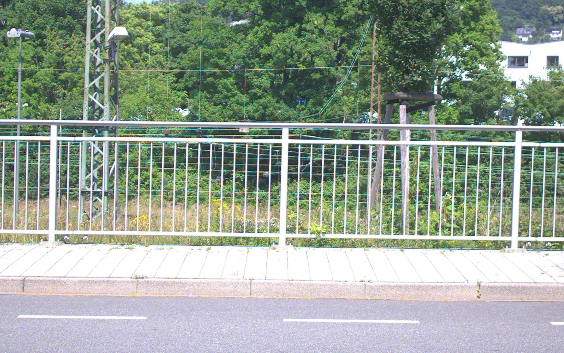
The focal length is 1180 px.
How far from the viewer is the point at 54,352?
7181mm

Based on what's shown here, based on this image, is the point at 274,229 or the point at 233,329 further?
the point at 274,229

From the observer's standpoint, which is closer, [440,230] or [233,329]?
[233,329]

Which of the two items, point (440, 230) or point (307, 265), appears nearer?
point (307, 265)

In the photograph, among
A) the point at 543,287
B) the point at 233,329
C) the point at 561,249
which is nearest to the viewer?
the point at 233,329

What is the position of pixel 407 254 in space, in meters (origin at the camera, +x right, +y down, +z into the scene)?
(1.23, 0.76, 11.57)

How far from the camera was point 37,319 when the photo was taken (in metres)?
8.47

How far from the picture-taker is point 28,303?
30.0ft

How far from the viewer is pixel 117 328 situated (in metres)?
8.08

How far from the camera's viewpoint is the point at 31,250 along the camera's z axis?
11.4m

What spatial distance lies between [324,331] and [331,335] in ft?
0.84

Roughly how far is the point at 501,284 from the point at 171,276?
2886mm

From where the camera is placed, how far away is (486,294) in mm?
10236

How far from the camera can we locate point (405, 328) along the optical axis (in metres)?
8.34

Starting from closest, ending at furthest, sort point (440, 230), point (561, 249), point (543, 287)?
1. point (543, 287)
2. point (561, 249)
3. point (440, 230)

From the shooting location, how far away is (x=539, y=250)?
12.0 meters

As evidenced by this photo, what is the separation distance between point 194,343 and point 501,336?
213 centimetres

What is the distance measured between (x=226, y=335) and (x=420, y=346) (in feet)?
4.22

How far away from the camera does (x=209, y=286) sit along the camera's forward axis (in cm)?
1034

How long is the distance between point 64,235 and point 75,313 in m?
3.80

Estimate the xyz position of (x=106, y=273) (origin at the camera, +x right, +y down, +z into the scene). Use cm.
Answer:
(-155, 85, 1038)

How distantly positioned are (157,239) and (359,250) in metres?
2.16

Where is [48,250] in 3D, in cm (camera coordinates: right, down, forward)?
(-225, 71, 1137)
